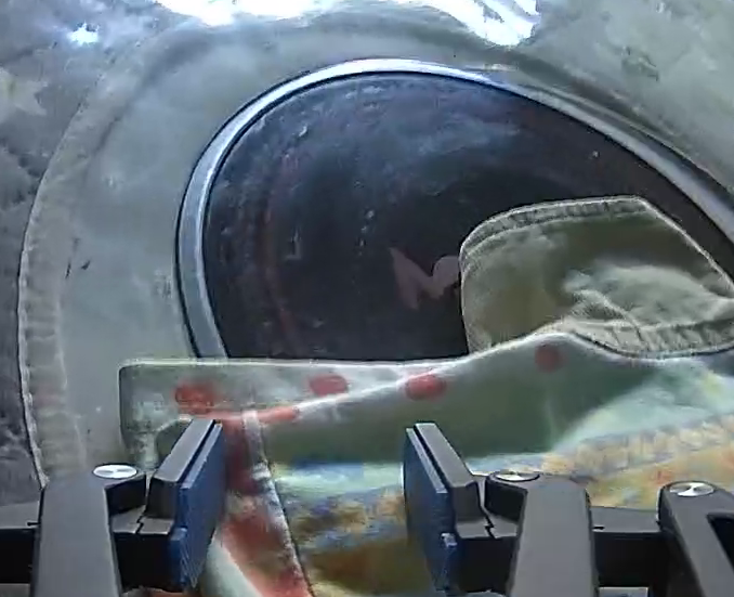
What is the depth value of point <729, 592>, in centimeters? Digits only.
7.1
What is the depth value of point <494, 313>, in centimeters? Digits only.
23.1
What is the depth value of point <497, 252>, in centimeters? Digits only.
24.1
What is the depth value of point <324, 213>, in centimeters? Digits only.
24.6
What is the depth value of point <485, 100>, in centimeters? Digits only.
32.2
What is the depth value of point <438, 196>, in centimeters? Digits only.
27.1
